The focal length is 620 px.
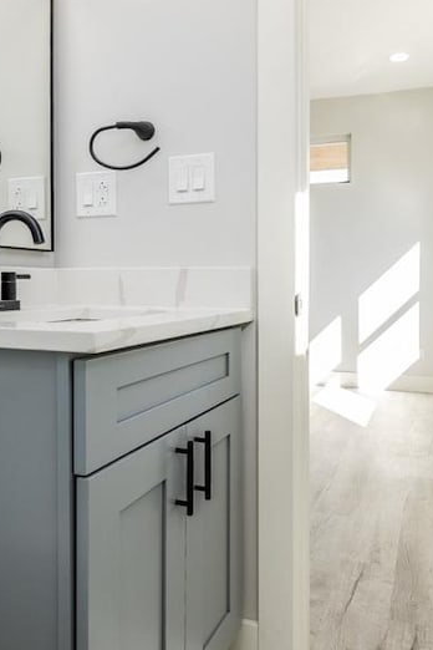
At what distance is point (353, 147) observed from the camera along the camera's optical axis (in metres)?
5.66

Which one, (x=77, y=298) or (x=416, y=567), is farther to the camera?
(x=416, y=567)

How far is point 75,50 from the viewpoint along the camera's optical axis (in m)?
1.72

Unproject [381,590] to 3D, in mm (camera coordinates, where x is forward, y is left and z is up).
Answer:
(2008, -518, -844)

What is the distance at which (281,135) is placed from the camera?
1.50 meters

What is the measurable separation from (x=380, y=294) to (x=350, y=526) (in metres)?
3.45

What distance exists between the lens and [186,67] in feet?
5.23

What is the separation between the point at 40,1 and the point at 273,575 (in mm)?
1635

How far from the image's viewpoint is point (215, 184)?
5.17 feet

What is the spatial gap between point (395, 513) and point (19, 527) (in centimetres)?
212

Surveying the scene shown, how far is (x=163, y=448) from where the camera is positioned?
3.63ft

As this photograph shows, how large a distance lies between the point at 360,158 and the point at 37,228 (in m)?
4.77

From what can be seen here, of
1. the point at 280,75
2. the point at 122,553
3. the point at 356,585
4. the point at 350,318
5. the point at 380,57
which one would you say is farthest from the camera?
the point at 350,318

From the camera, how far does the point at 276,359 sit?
1.53 meters

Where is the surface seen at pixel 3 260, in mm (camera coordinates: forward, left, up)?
(1597, 562, 168)

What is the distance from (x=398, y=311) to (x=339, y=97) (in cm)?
199

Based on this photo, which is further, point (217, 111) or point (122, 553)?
point (217, 111)

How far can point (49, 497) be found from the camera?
34.2 inches

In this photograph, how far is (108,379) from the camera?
926 millimetres

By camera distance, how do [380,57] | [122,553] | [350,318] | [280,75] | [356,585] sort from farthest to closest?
[350,318] → [380,57] → [356,585] → [280,75] → [122,553]

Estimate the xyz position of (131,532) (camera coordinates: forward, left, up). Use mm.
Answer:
(995, 139, -336)

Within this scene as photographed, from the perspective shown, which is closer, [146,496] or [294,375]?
[146,496]

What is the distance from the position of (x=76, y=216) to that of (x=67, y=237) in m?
0.07
